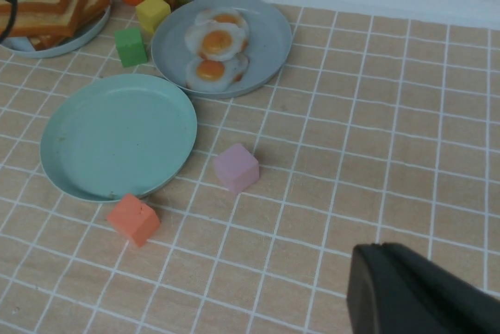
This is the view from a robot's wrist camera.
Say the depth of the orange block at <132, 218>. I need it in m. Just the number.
0.43
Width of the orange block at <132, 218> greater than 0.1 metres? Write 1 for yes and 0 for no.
0
